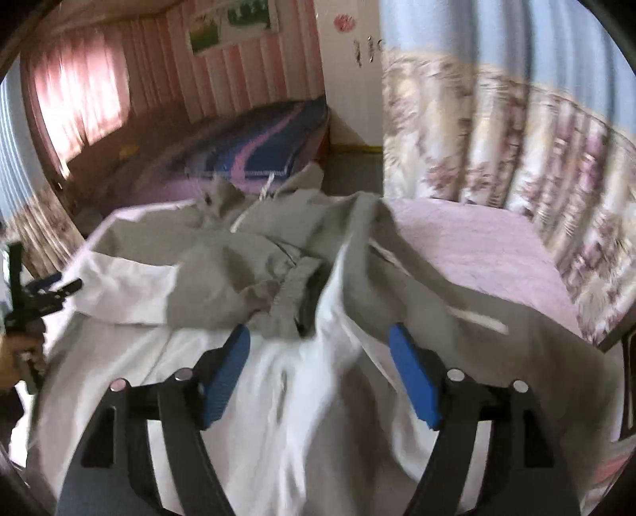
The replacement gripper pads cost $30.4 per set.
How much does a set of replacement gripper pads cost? $30.4 per set
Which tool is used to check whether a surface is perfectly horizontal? A spirit level
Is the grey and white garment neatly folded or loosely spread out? It is loosely spread out and rumpled.
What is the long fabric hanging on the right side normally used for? It is a curtain, normally used to cover a window or opening for privacy and shade.
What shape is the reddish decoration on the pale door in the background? Round
Which is farther out, the spot at pixel x=259, y=246 or the spot at pixel x=386, y=102? Reply in plain English. The more distant is the spot at pixel x=386, y=102.
Which is nearer to the camera, would you say: the spot located at x=294, y=286 or the garment located at x=247, y=254? Reply in plain English. Pretty sure it's the spot located at x=294, y=286.
